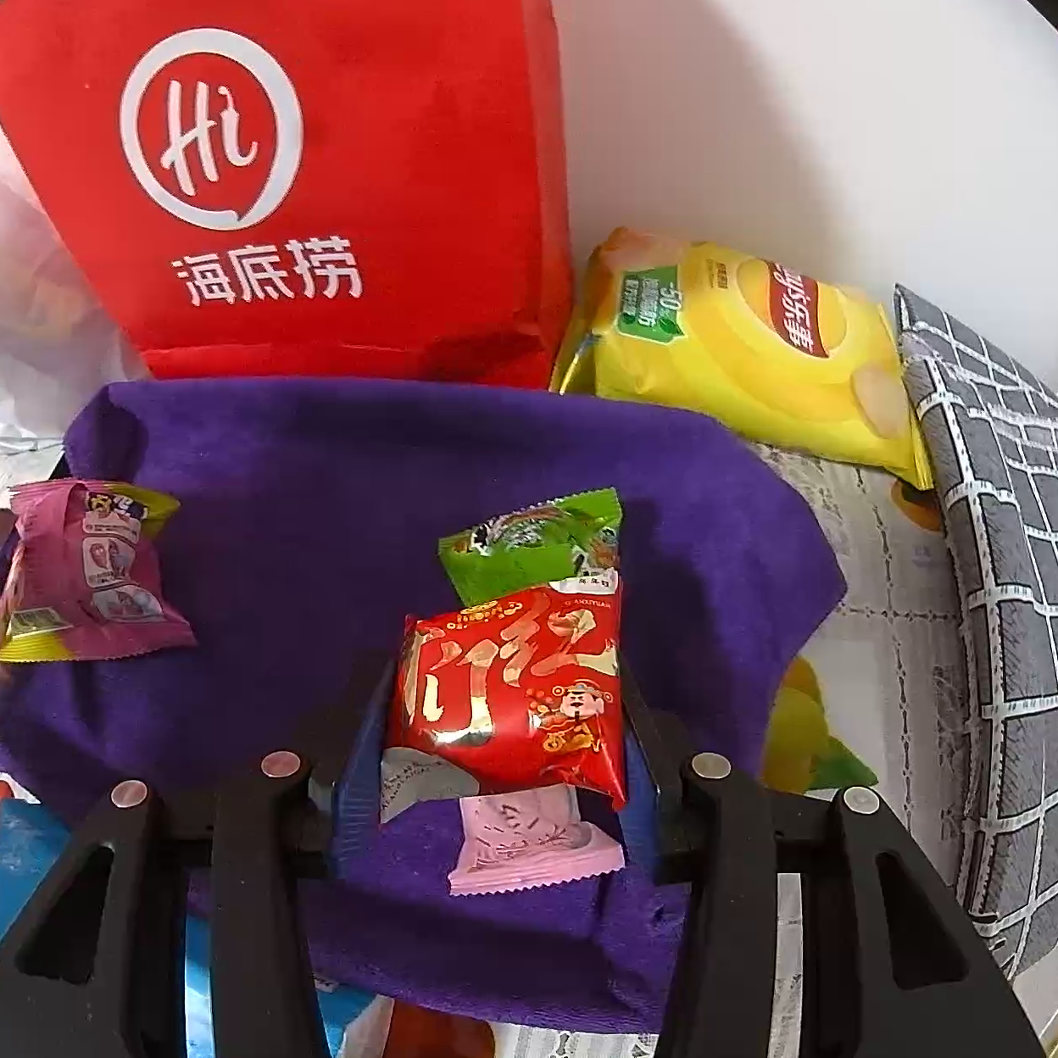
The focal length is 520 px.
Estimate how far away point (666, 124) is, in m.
0.193
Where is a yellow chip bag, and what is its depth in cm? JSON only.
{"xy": [749, 353], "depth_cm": 18.9}
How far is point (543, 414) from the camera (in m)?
0.192
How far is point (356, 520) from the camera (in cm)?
21.0
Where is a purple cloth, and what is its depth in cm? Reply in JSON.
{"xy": [351, 498], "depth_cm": 21.5}
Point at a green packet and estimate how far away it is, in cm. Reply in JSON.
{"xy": [529, 540], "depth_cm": 15.7}
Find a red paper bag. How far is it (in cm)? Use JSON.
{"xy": [317, 167], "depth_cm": 12.7}
